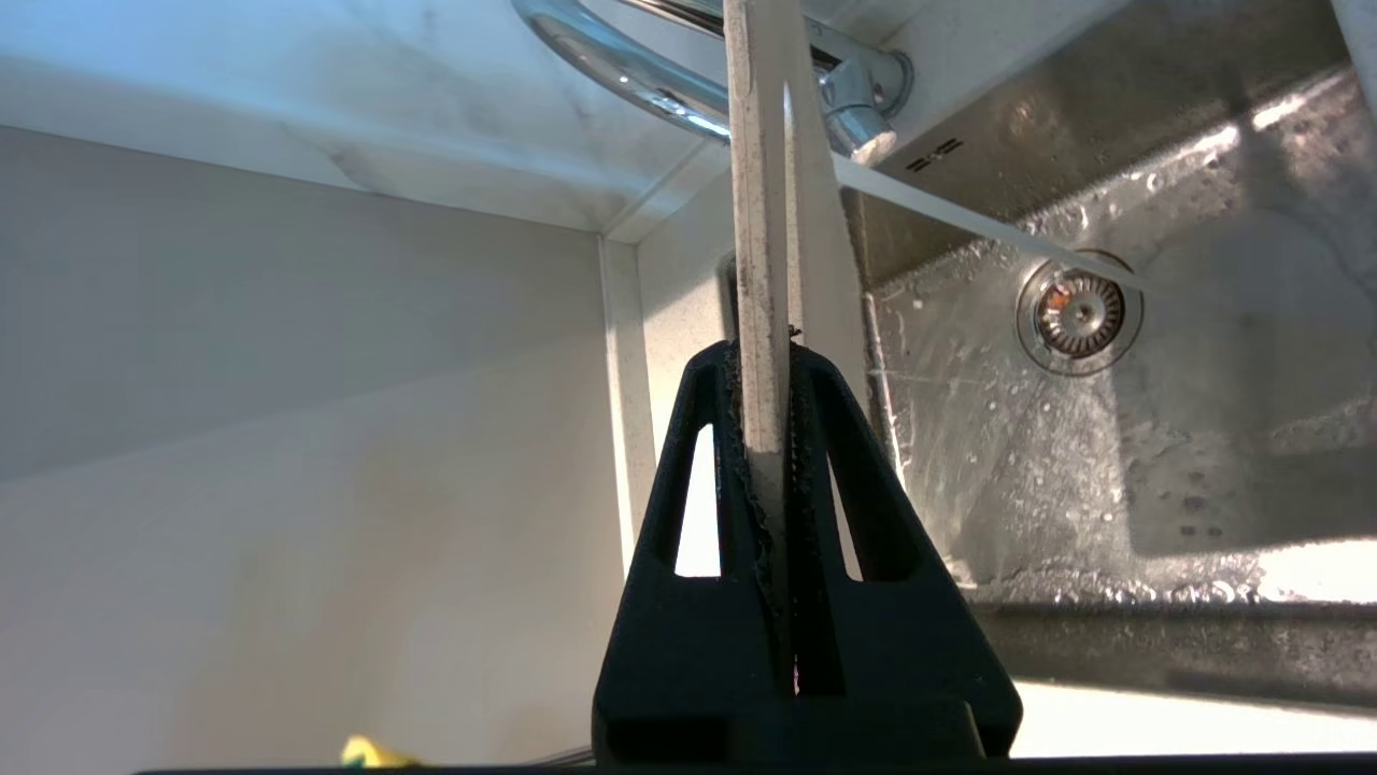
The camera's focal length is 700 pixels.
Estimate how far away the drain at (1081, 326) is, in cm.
62.9
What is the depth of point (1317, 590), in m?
0.482
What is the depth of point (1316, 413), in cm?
49.0
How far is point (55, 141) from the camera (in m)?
0.575
